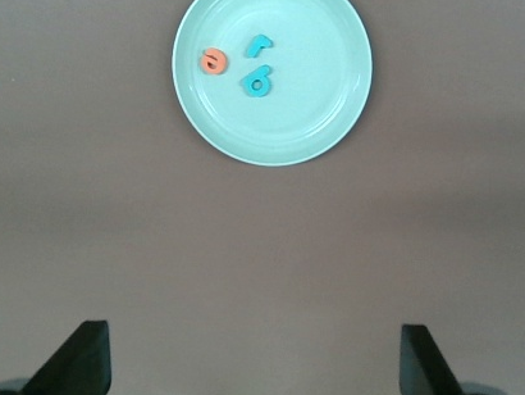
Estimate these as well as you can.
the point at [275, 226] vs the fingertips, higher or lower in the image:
higher
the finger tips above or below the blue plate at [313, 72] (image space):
below
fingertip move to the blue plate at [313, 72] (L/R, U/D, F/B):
3.5 cm right; 10.3 cm up; 36.2 cm forward
